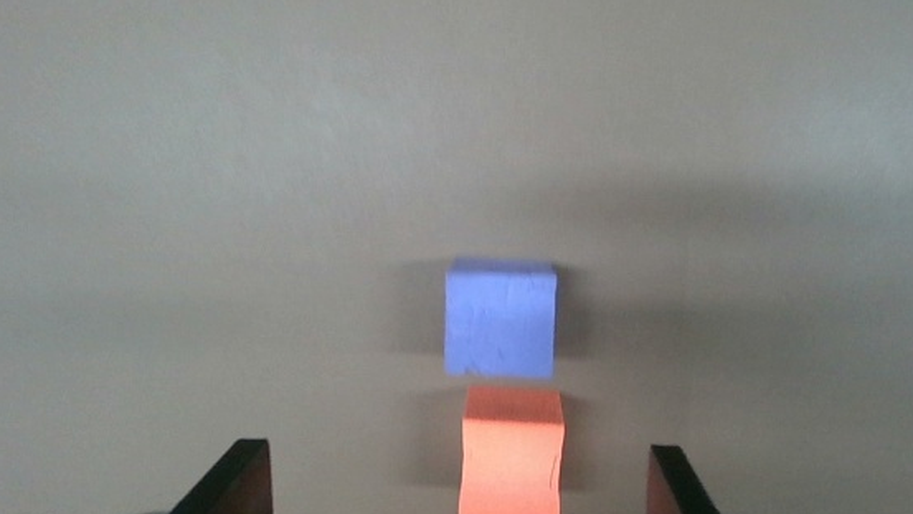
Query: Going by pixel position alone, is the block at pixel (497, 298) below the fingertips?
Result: no
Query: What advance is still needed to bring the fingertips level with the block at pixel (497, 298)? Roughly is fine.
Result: 20 cm
